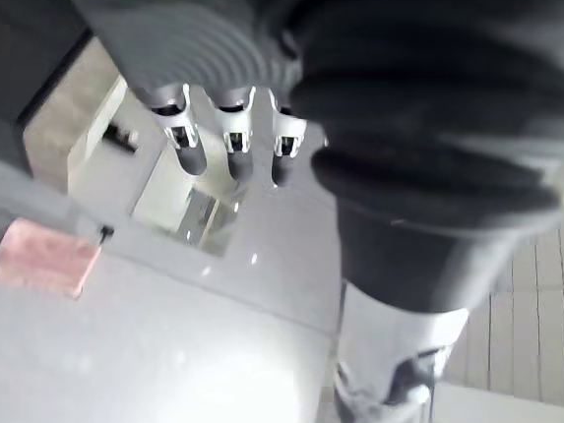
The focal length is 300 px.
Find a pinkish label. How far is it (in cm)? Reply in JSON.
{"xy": [40, 269], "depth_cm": 120.1}
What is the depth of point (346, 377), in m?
0.101
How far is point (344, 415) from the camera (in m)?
0.105
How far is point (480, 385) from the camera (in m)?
1.468
